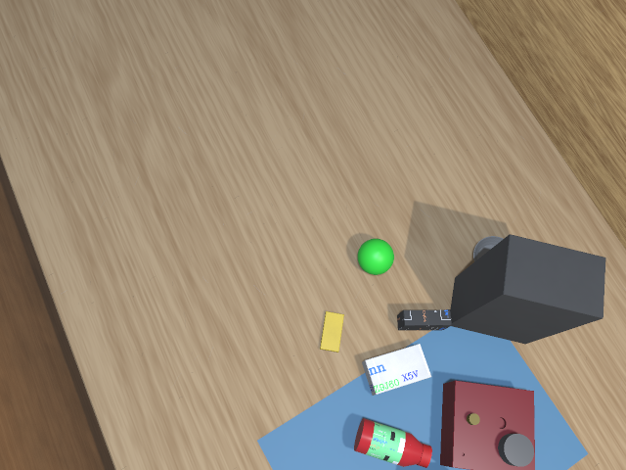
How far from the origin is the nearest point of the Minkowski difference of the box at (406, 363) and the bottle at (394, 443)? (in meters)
0.04 m
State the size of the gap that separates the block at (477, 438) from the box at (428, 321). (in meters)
0.08 m
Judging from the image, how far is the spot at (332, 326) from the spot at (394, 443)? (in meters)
0.19 m
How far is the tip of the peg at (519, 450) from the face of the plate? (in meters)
0.02 m
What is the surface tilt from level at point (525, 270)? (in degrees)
0°
